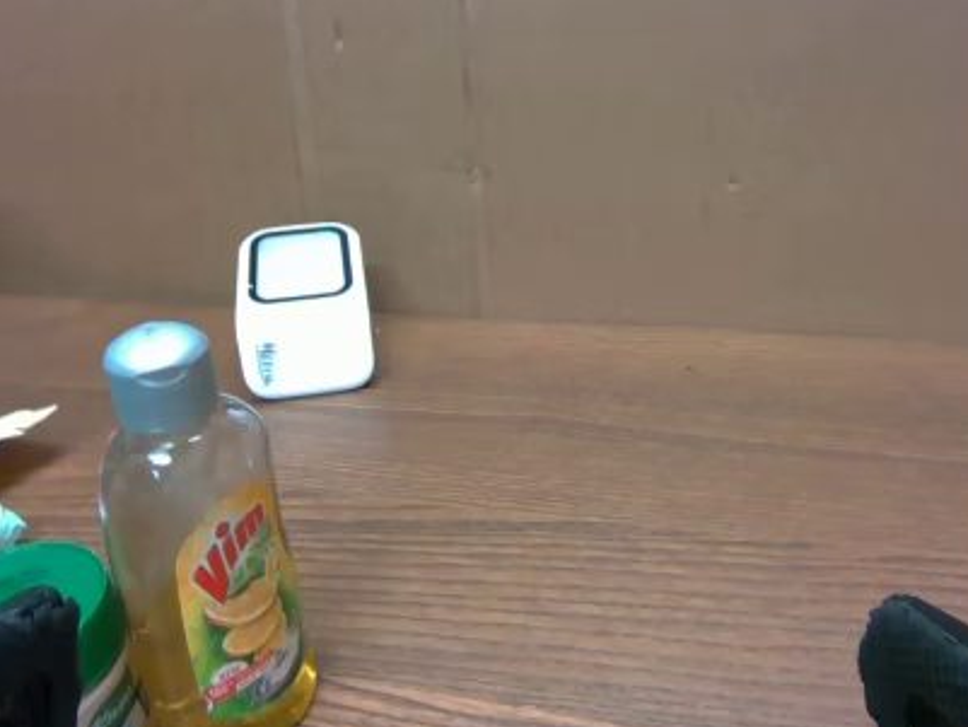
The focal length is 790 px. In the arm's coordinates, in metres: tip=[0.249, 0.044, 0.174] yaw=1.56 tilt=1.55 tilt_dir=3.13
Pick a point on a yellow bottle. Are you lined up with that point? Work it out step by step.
Yellow bottle: at (199, 556)
Where the gripper would land if lowered straight down: below the picture
Gap right in the picture: about -0.097 m
Gap up in the picture: about 0.124 m
Picture right, in the arm's axes = (cos(yaw), sin(yaw)) = (cos(1.56), sin(1.56)) = (0.011, 1.000)
Picture up, in the arm's axes = (-sin(yaw), cos(yaw)) = (-1.000, 0.011)
Move = gap right * picture right + gap up * picture up = -0.097 * (0.011, 1.000) + 0.124 * (-1.000, 0.011) = (-0.125, -0.096) m
Target = tip + move = (0.249, 0.044) + (-0.125, -0.096) = (0.124, -0.052) m
Length of the move = sqrt((-0.125)^2 + (-0.096)^2) = 0.158 m
Lined up (within 0.02 m)? 0.158 >= 0.02, so no
